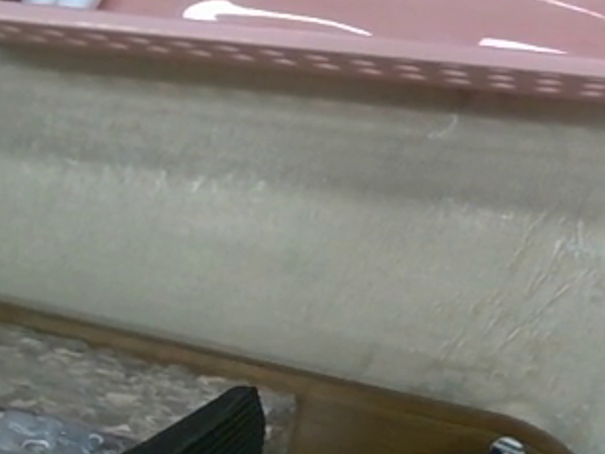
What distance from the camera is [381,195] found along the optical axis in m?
0.310

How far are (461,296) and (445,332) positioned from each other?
0.014m

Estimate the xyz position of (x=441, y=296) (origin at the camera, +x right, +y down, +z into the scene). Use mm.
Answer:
(50, 25, 303)

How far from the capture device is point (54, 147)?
0.339 metres

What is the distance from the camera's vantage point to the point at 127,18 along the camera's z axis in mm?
243

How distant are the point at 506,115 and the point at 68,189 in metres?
0.163

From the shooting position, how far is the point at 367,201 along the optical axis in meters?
0.311

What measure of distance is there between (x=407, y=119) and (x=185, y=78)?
3.30 inches

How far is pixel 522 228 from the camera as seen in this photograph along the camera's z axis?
0.297 meters

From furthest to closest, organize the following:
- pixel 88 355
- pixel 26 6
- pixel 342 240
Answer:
pixel 342 240, pixel 88 355, pixel 26 6

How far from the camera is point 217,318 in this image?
323 mm

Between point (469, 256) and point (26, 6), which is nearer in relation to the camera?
point (26, 6)

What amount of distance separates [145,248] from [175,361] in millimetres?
52

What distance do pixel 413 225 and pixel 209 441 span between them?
0.197m

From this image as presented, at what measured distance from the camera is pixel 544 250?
0.969 feet

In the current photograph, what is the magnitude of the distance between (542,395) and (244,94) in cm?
15.2

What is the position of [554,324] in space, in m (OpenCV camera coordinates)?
(0.088, 0.034, 0.294)

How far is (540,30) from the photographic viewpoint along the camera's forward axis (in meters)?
0.296

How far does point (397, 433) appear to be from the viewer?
0.279 m

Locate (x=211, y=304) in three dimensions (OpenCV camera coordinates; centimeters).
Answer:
(-3.1, 2.8, 32.3)

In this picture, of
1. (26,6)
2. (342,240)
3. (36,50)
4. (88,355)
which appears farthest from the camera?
(36,50)
